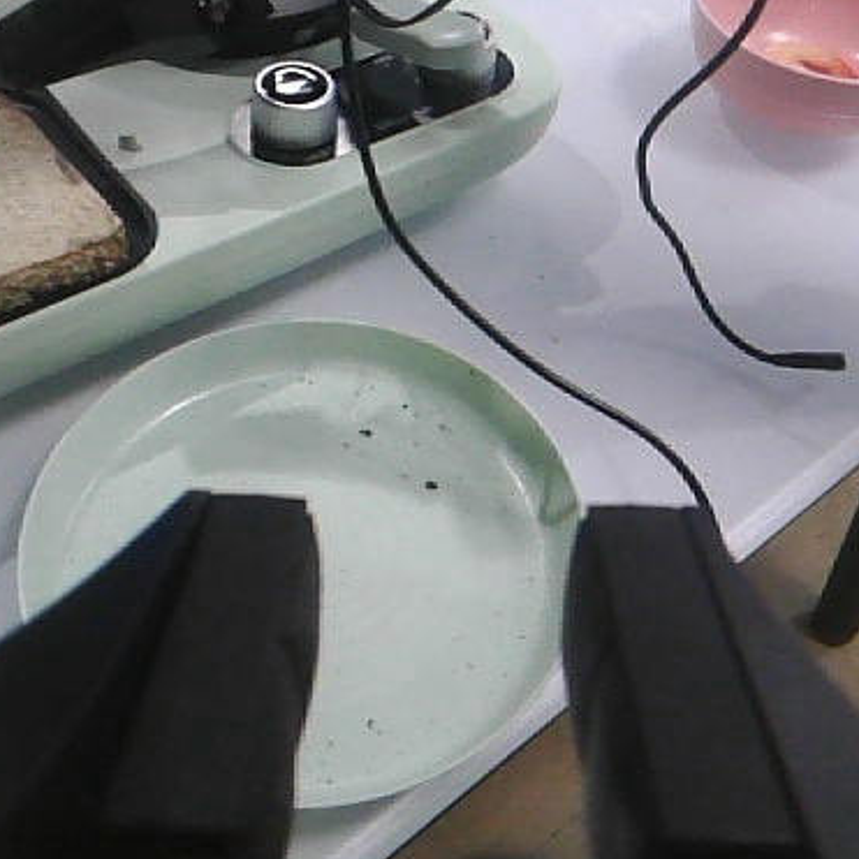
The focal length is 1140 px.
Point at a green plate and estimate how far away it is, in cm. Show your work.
Location: (438, 492)
Edge pixels: (109, 392), (541, 692)
Span in the image = sqrt((541 - 109)**2 + (692 - 392)**2) = 526 px
Real span ~ 18.2 cm
Distance from the camera = focal length * real span / span in the image = 1140 * 18.2 / 526 = 39.4 cm
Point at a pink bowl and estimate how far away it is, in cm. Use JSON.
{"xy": [855, 40], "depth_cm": 61.1}
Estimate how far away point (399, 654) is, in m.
0.369
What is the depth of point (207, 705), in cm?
8.2
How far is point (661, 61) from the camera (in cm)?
63.1
